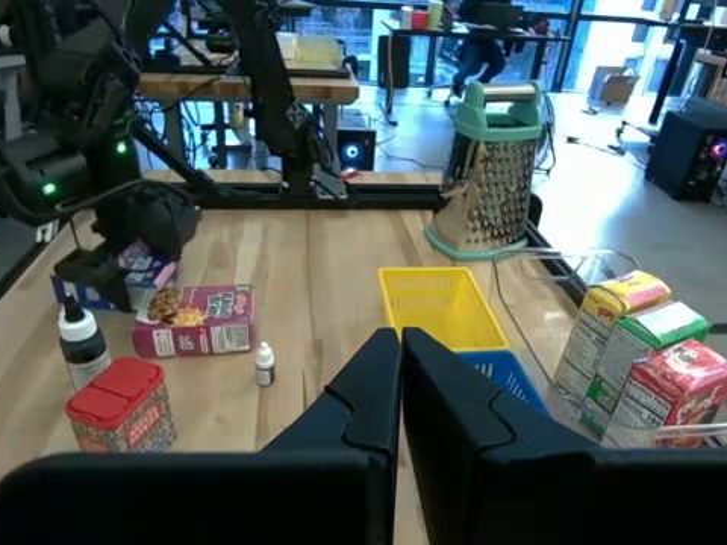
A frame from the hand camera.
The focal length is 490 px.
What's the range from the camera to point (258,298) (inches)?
Around 24.4 in.
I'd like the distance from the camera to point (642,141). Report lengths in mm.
Roughly 3788 mm from the viewpoint.
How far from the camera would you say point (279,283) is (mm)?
Close to 653 mm.
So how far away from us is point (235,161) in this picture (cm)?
286.0 cm or so.
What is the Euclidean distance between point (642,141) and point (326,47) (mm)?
About 3081 mm, straight-line.
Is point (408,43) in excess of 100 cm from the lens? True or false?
True.
